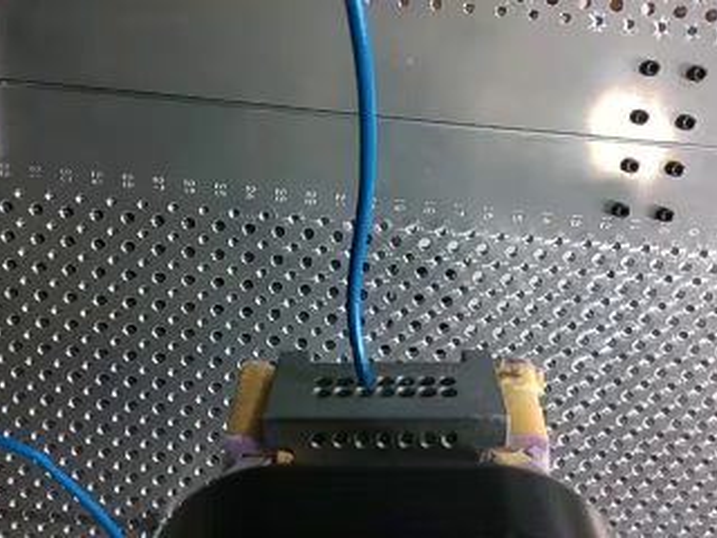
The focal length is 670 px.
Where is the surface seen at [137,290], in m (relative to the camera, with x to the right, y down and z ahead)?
(-0.152, 0.015, 0.472)

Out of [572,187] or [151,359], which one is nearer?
[572,187]

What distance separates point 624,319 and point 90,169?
1.235ft

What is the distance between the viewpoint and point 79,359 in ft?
1.595

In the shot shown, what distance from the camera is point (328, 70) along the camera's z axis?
429mm

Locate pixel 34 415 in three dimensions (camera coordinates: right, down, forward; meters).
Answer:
(-0.236, 0.107, 0.500)

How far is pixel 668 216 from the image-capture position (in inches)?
17.65

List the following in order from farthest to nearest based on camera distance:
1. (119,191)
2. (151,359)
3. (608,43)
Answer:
(151,359)
(119,191)
(608,43)

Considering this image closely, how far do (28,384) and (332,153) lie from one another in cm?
27.6

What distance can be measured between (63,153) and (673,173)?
0.396 m

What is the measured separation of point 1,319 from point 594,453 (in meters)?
0.440

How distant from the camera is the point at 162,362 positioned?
0.488m

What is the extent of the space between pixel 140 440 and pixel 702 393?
416mm

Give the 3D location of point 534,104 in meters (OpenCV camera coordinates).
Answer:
(0.113, -0.105, 0.432)

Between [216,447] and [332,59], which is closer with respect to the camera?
[332,59]

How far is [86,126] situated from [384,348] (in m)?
0.246

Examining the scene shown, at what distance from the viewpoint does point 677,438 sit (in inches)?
19.53

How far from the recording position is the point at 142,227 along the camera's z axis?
459 millimetres

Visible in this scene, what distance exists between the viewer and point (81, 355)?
0.486 meters

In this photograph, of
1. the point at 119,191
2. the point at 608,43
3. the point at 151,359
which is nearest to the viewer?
the point at 608,43

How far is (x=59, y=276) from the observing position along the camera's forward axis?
18.49 inches

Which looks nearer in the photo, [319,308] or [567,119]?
[567,119]

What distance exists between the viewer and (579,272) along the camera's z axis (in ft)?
1.531
